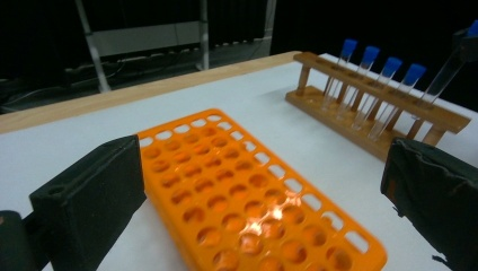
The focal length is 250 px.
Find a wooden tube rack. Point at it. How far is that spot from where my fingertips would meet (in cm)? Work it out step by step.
Where the fingertips would meet: at (259, 152), depth ≈ 11.4 cm
Wooden tube rack: at (306, 97), depth ≈ 43.3 cm
Forward = object depth - fingertip depth = 43.3 - 11.4 = 31.9 cm
Right of the fingertips ≈ 10.9 cm
Down from the fingertips ≈ -7.5 cm
Distance = sqrt(forward^2 + right^2 + down^2) = sqrt(31.9^2 + 10.9^2 + (-7.5)^2) = 34.5 cm
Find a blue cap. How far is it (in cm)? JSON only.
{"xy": [417, 70], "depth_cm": 28.5}
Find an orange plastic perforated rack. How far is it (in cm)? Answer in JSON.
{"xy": [251, 220], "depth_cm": 19.6}
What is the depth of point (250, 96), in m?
0.455
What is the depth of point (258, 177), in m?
0.236
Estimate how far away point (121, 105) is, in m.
0.408
